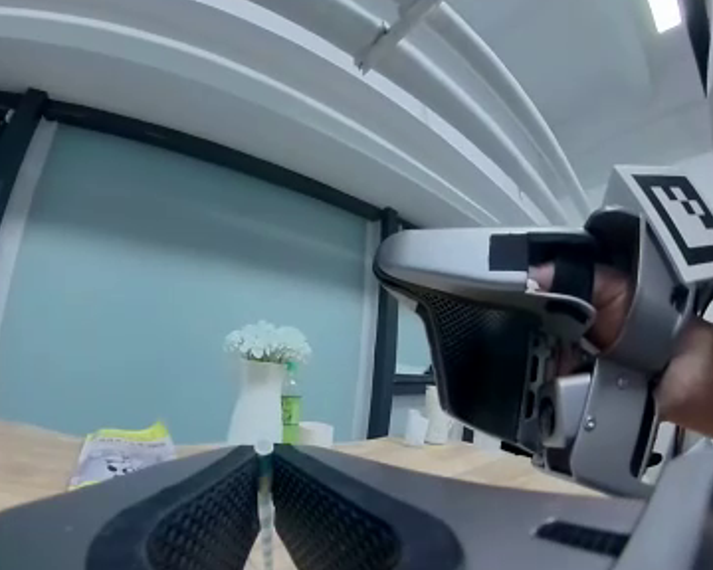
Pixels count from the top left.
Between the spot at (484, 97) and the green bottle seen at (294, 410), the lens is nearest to the green bottle seen at (294, 410).
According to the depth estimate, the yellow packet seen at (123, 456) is 13.8 in from the camera.
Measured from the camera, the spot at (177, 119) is 34.1 in away.
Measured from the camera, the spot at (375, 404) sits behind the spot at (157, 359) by 21.4 in.
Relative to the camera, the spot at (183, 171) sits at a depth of 38.6 in.
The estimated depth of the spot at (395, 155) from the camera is 52.1 in.
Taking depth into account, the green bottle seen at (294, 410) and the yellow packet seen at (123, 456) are 12.4 in apart.
